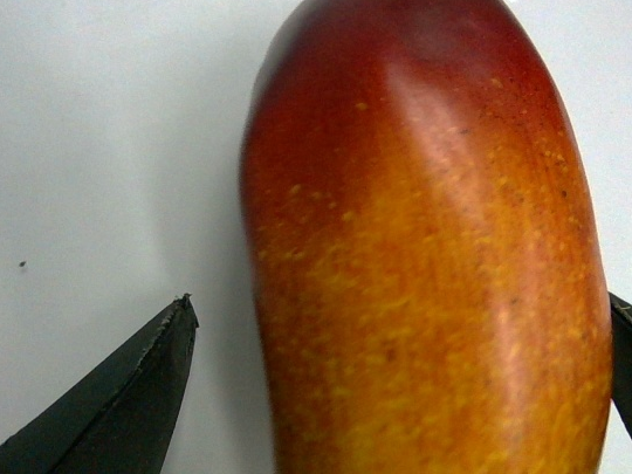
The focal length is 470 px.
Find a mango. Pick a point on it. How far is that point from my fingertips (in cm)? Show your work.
Where the fingertips would meet: at (387, 309), depth: about 10.0 cm
Mango: at (428, 241), depth: about 6.2 cm
Forward = object depth - fingertip depth = 6.2 - 10.0 = -3.8 cm
Right of the fingertips: about 0.2 cm
Down from the fingertips: about -1.7 cm
Straight-line distance = sqrt(forward^2 + right^2 + down^2) = sqrt((-3.8)^2 + 0.2^2 + (-1.7)^2) = 4.2 cm
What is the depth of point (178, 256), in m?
0.111
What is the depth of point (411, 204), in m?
0.063
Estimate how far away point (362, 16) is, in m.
0.073
